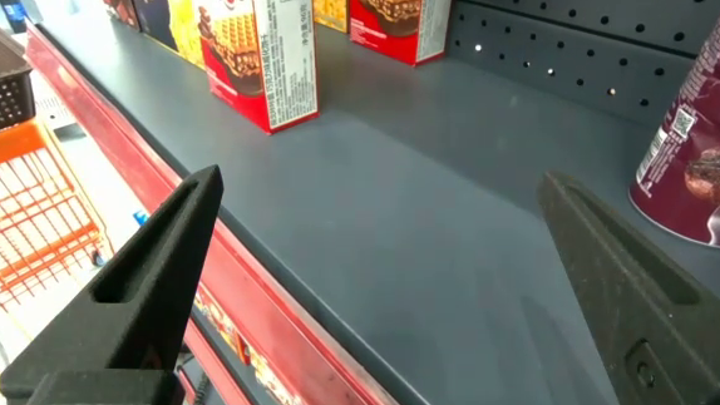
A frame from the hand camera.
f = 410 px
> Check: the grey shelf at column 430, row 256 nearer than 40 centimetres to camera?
Yes.
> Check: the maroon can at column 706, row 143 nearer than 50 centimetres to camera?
Yes.
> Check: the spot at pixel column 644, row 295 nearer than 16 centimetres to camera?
Yes.
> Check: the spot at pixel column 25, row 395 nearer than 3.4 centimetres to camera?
No.
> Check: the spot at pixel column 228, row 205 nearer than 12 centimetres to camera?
No.
